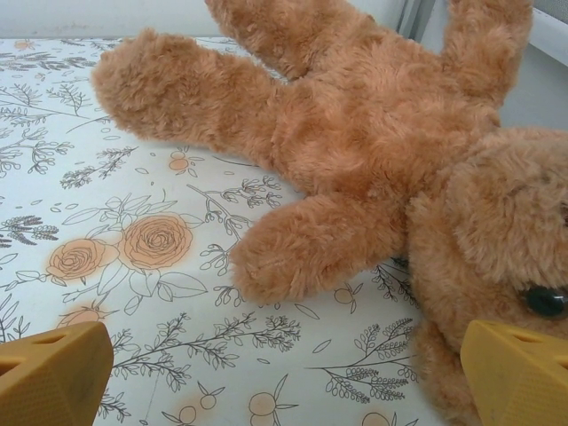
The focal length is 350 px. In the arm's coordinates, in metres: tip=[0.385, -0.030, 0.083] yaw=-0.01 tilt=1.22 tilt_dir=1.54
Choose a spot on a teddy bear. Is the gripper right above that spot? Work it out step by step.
Teddy bear: pixel (373, 152)
Spot straight below the gripper: (276, 410)
Gap right in the picture ≈ 0.044 m
Gap up in the picture ≈ 0.097 m
Picture right, in the arm's axes = (cos(yaw), sin(yaw)) = (cos(-0.01), sin(-0.01)) = (1.000, -0.010)
Picture up, in the arm's axes = (-sin(yaw), cos(yaw)) = (0.010, 1.000)
Move = gap right × picture right + gap up × picture up = 0.044 × (1.000, -0.010) + 0.097 × (0.010, 1.000) = (0.045, 0.097) m
New position = tip + move = (0.385, -0.030) + (0.045, 0.097) = (0.430, 0.067) m
Distance to move = √(0.045² + 0.097²) = 0.107 m
Lined up (within 0.02 m)? 0.107 ≥ 0.02, so no
